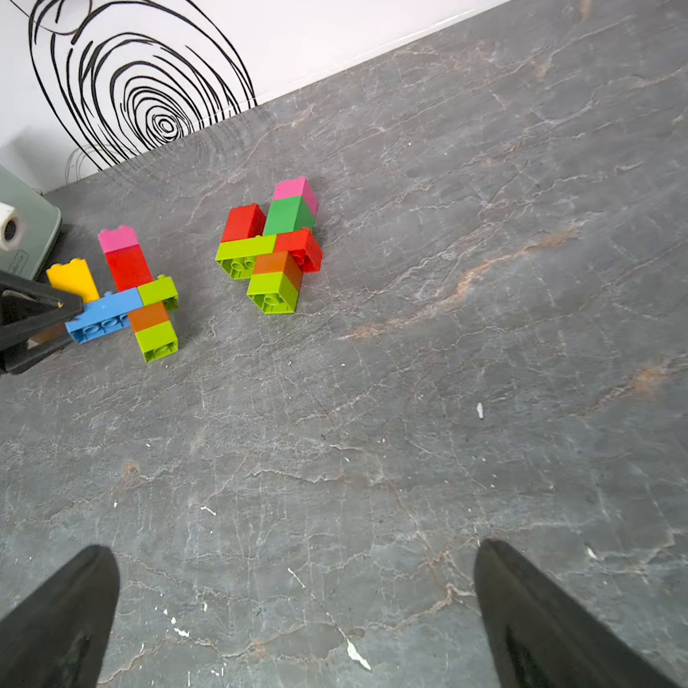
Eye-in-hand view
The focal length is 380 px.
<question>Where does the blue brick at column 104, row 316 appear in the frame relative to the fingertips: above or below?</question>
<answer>Above.</answer>
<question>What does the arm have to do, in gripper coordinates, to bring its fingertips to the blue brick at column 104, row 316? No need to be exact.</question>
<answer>17 centimeters left, then 4 centimeters down, then 24 centimeters forward.</answer>
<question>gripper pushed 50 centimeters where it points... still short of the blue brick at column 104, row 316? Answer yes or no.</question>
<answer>No.</answer>
